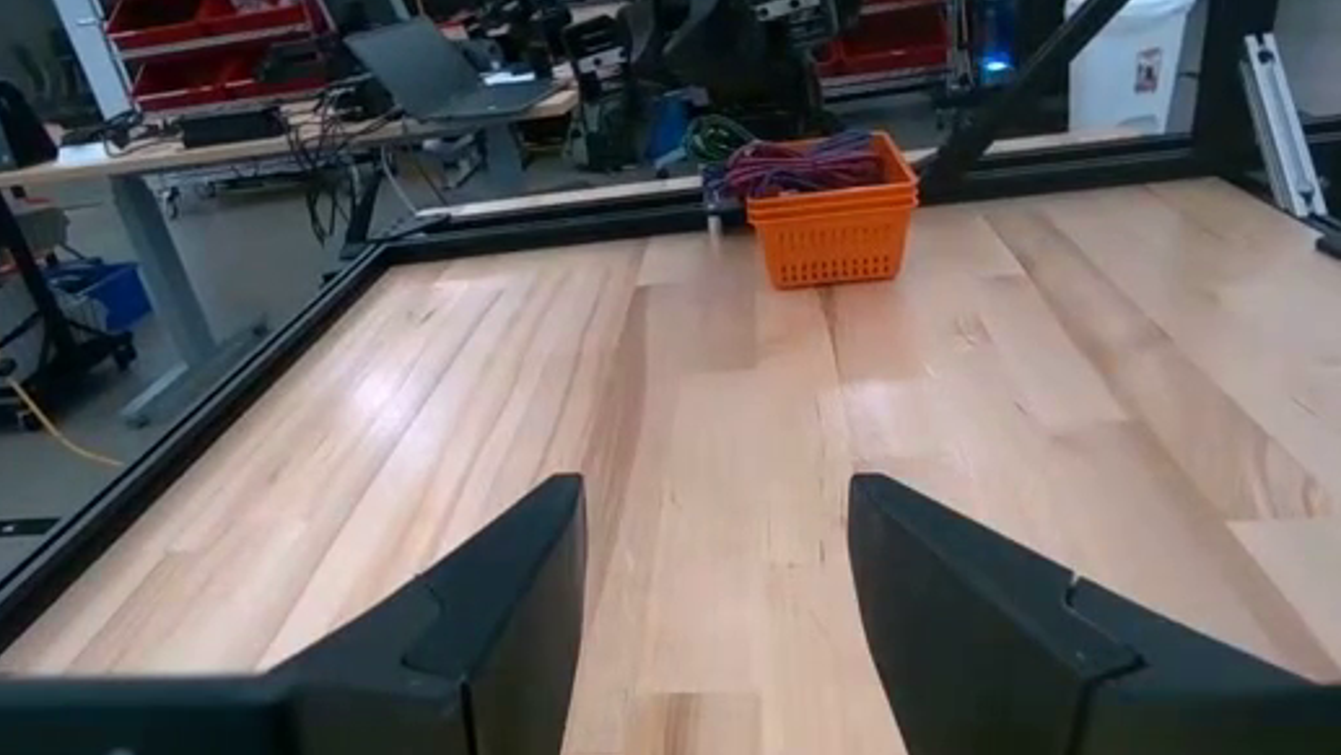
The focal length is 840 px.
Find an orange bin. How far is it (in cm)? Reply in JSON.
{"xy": [828, 232], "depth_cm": 57.2}
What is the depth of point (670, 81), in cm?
53.1
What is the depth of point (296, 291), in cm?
348.4
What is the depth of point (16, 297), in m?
2.825
